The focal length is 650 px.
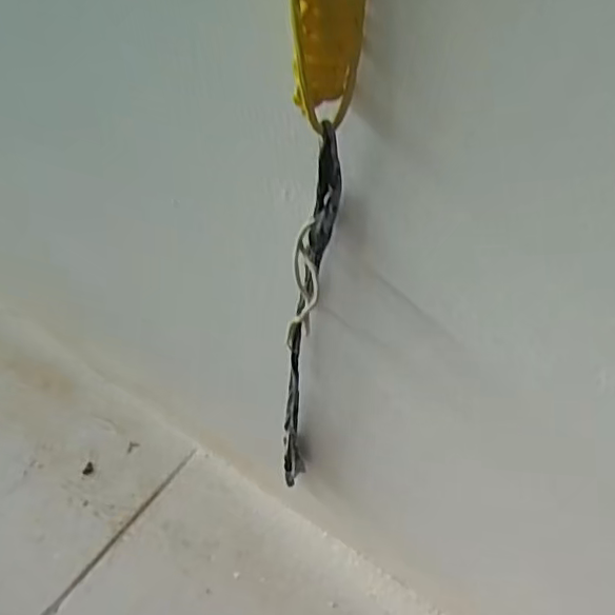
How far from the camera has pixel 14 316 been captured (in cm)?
74.0

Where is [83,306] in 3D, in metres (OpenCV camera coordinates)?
(-0.250, -0.001, 0.722)

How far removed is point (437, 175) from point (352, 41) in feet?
0.194

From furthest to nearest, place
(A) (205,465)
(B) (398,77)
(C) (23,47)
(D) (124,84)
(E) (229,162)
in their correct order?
(E) (229,162) > (D) (124,84) > (C) (23,47) > (A) (205,465) > (B) (398,77)

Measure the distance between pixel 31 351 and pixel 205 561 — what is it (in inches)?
12.28

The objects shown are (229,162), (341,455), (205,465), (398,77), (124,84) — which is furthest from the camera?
(229,162)

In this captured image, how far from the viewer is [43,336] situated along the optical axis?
2.324ft

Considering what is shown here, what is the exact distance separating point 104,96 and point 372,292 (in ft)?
1.961

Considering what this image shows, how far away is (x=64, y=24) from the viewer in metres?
0.740

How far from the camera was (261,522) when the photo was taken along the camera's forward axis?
1.916 feet

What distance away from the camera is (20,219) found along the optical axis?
29.03 inches

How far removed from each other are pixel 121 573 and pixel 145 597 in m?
0.034

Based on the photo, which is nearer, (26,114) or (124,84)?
(26,114)

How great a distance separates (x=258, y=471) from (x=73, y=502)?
172 millimetres

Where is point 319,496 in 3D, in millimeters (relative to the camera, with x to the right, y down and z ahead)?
(10, 155, 529)

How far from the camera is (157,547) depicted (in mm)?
565

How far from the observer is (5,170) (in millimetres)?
701

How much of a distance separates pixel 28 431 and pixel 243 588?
26.1 cm

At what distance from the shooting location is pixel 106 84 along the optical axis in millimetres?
788

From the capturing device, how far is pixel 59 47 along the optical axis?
0.736 m

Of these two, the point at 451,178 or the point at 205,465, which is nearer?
the point at 451,178

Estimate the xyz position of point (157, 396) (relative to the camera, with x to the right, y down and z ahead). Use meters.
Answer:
(-0.154, 0.091, 0.660)

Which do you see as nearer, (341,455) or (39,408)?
(341,455)
